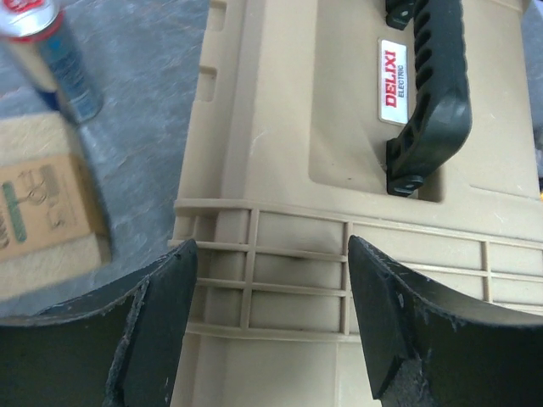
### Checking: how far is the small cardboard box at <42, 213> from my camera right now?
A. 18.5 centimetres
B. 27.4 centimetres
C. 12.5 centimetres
B

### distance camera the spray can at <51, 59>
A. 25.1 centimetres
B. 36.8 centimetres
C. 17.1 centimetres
A

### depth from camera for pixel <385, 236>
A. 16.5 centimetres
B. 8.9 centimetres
A

